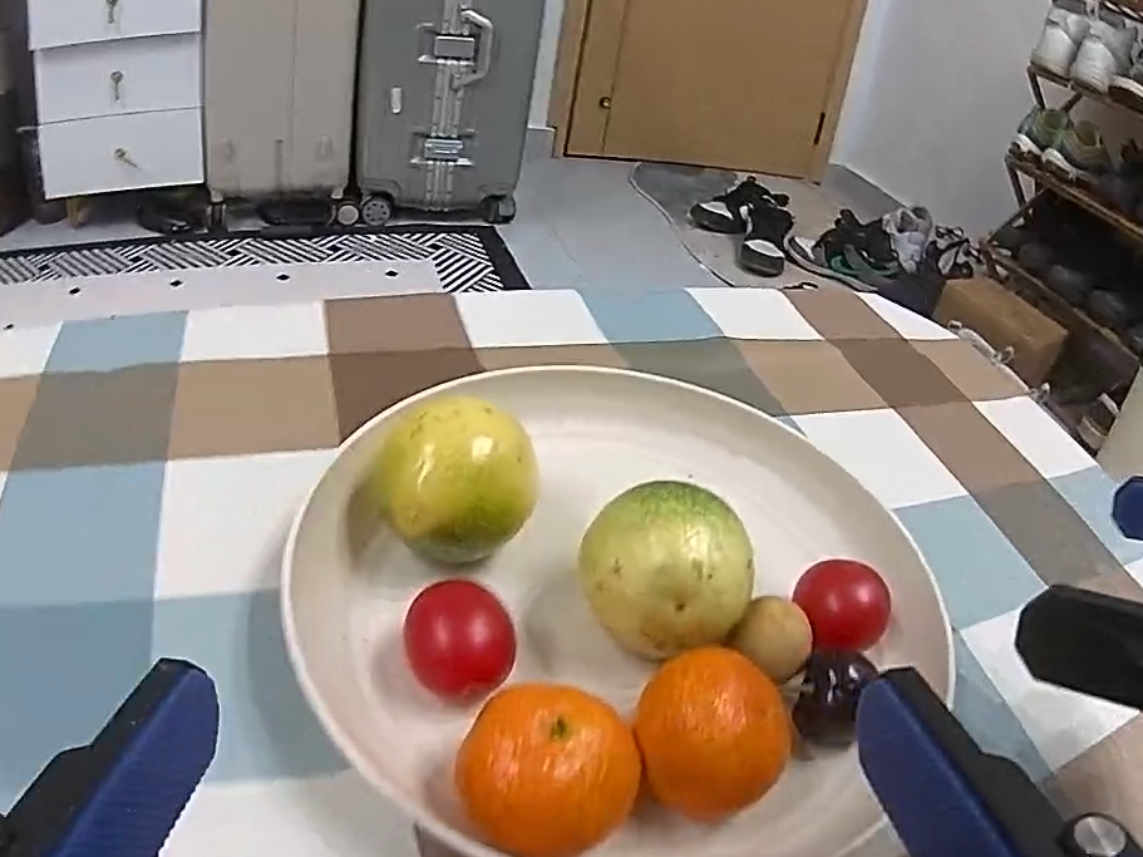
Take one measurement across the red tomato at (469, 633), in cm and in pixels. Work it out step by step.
Physical size ≈ 3.2 cm
Edges: (407, 660), (508, 618)
Size in the image = √((508 - 407)² + (660 - 618)²) = 109 px
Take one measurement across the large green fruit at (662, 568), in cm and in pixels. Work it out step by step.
Physical size ≈ 5.2 cm
Edges: (584, 591), (751, 543)
Size in the image = √((751 - 584)² + (591 - 543)²) = 174 px
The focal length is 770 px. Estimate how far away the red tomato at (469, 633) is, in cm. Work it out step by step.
Distance = focal length · physical size / size in the image = 770 · 3.2 / 109 = 22.6 cm
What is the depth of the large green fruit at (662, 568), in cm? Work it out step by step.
Distance = focal length · physical size / size in the image = 770 · 5.2 / 174 = 23.0 cm
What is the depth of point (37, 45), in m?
1.219
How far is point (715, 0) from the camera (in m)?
2.051
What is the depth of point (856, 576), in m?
0.247
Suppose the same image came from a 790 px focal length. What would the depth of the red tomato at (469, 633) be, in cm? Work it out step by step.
Distance = focal length · physical size / size in the image = 790 · 3.2 / 109 = 23.2 cm
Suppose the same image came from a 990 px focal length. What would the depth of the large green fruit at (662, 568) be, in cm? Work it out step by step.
Distance = focal length · physical size / size in the image = 990 · 5.2 / 174 = 29.6 cm
